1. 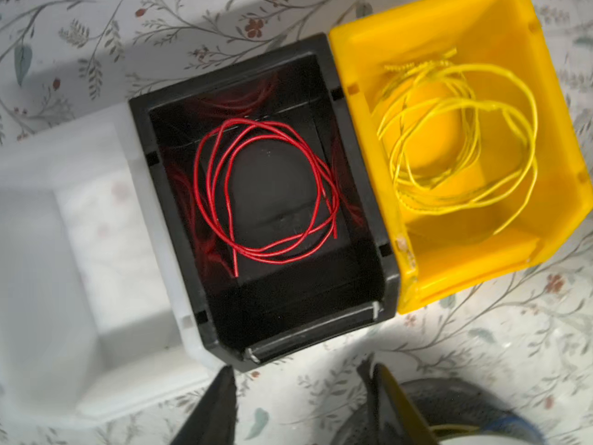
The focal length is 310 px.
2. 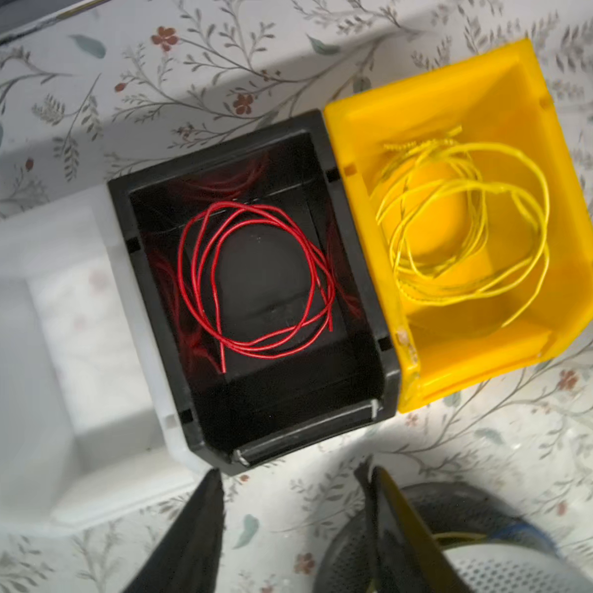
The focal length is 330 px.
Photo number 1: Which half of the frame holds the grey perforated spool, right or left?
Right.
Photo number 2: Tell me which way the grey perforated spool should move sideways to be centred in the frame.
Left.
